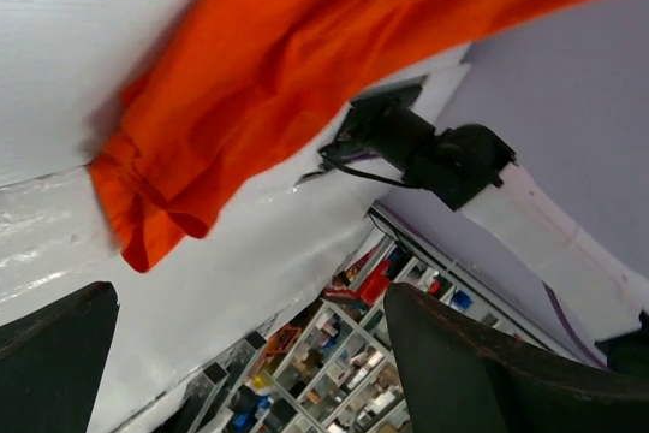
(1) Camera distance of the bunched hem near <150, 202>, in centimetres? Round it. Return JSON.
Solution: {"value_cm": 28}
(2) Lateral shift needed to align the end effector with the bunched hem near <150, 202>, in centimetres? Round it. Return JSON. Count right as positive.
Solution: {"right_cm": -6}
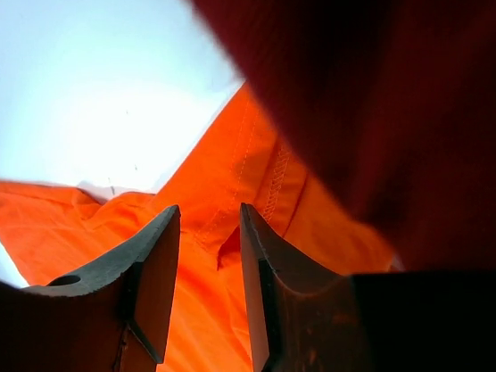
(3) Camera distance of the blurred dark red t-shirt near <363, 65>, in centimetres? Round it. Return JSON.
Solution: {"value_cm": 14}
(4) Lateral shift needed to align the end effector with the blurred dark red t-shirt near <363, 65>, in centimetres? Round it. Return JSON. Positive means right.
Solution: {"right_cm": 6}
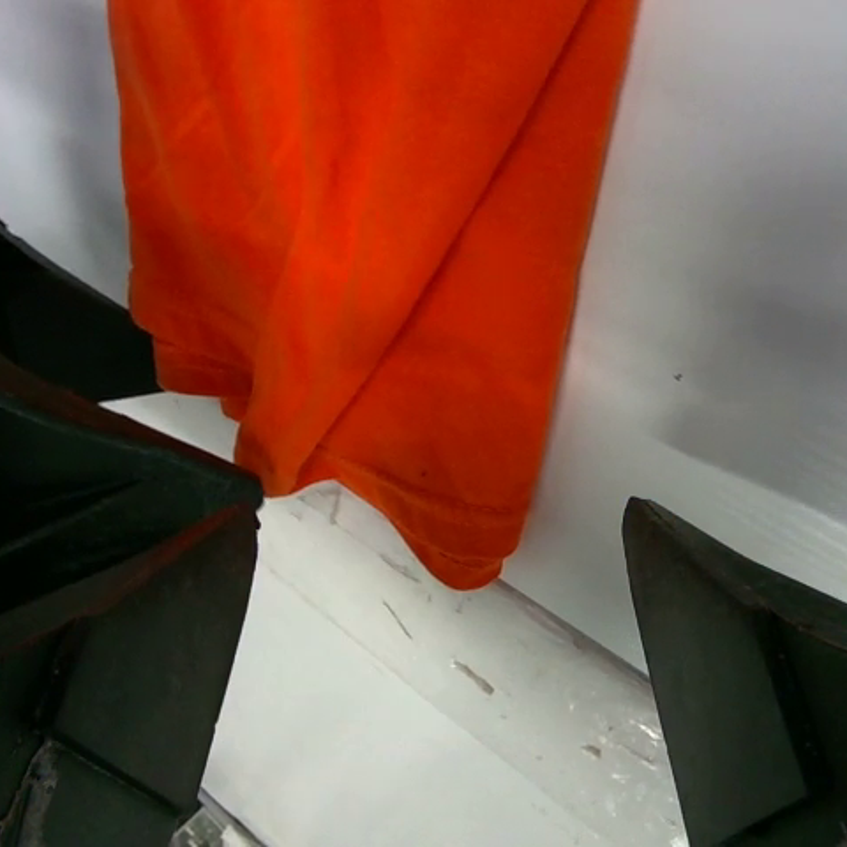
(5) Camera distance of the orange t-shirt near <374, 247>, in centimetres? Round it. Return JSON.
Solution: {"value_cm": 17}
